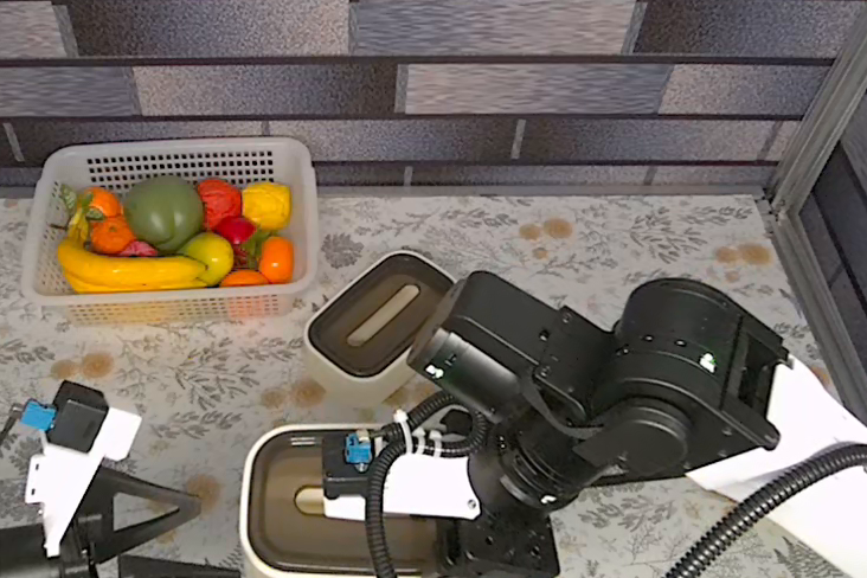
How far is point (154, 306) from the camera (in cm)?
102.3
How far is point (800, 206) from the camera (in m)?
1.268
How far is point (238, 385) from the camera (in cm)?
103.4
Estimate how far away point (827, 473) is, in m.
0.379
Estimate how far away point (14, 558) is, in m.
0.491
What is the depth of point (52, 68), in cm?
111.4
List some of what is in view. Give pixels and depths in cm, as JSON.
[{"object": "yellow-green toy lemon", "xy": [213, 251], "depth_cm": 104.4}, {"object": "white plastic fruit basket", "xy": [287, 160], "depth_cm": 115.4}, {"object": "red toy pepper", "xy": [220, 200], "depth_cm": 113.4}, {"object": "orange toy fruit", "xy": [277, 257], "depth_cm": 108.9}, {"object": "yellow toy banana", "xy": [87, 270], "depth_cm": 101.4}, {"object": "yellow toy pepper", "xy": [265, 204], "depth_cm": 113.7}]
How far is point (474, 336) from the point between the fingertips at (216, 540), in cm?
24.0
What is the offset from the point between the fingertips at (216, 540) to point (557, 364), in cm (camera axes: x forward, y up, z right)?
-12.8, 12.9, 18.8
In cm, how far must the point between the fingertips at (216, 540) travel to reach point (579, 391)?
26.5
